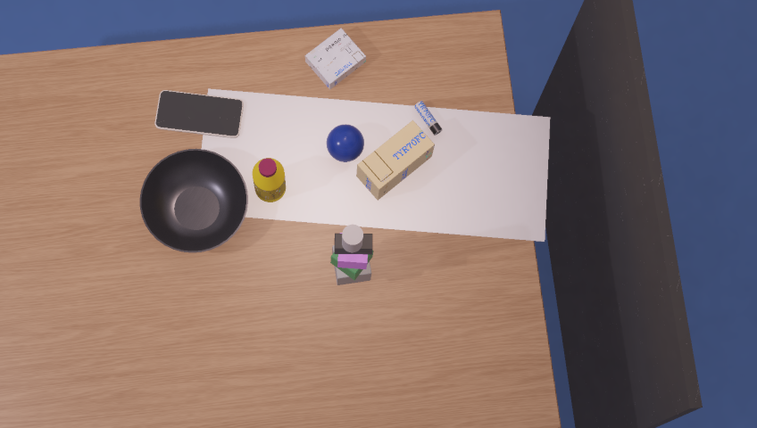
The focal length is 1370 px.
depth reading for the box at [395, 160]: 7.8 feet.
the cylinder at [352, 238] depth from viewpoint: 7.1 feet.
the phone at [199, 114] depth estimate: 8.0 feet.
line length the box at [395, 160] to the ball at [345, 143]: 0.3 feet.
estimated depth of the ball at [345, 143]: 7.8 feet.
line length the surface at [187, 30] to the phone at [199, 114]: 2.8 feet.
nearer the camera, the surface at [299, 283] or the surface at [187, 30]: The surface at [299, 283].
